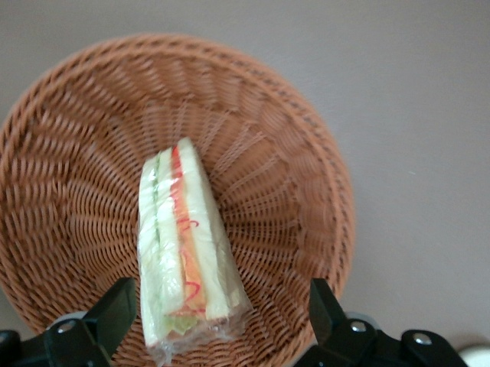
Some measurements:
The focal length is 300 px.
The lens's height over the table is 26.8 cm.
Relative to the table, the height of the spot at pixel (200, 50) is 5.3 cm.
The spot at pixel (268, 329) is 3.5 cm above the table.
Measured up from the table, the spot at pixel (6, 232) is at 4.5 cm.
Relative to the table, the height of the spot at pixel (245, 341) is 3.2 cm.
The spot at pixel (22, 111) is 5.3 cm above the table.
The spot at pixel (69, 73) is 5.2 cm above the table.
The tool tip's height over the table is 11.6 cm.
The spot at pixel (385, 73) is 0.0 cm above the table.
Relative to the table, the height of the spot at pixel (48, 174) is 2.3 cm.
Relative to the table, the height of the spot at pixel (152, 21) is 0.0 cm.
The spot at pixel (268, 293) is 2.1 cm above the table.
